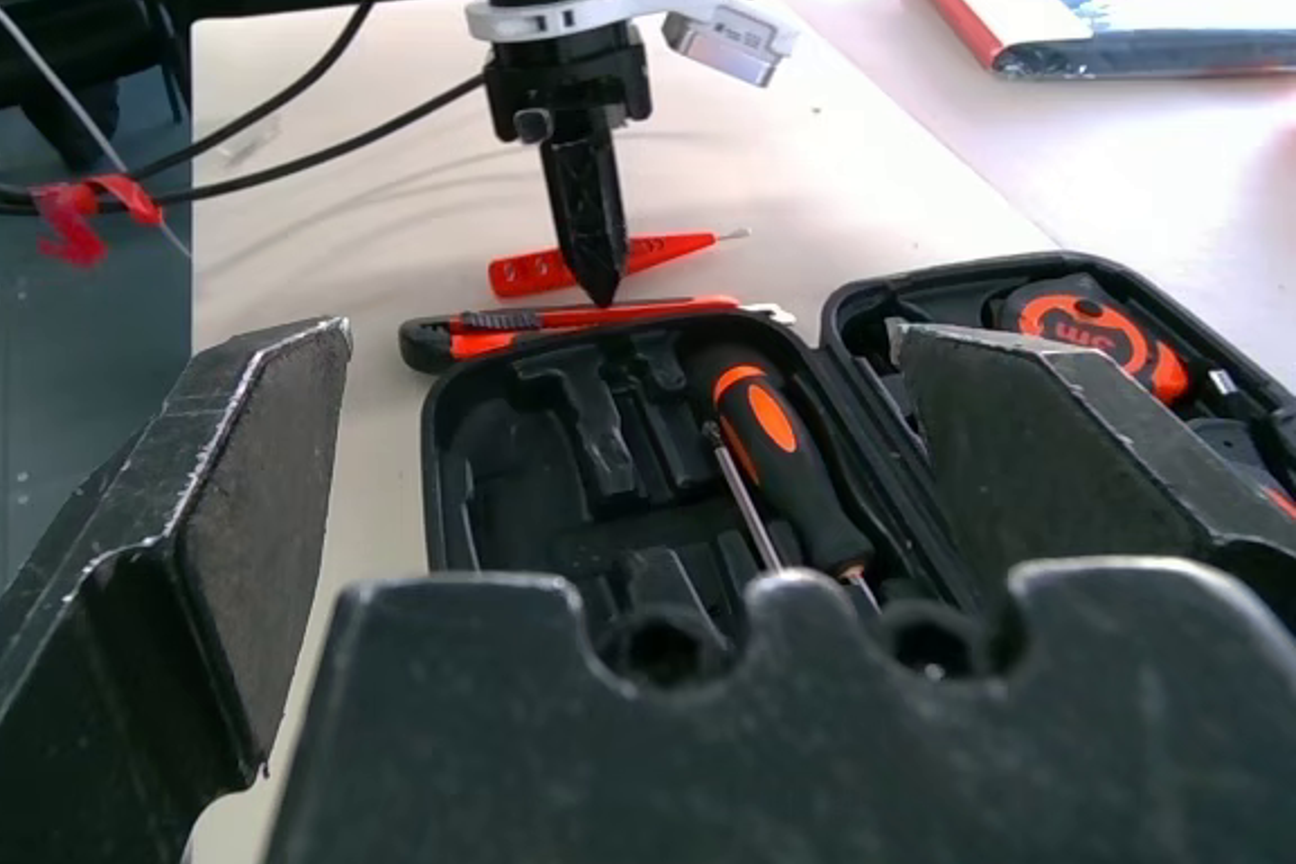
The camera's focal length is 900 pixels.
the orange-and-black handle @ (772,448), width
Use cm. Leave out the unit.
2.2
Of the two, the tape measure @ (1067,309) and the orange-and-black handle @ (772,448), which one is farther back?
tape measure
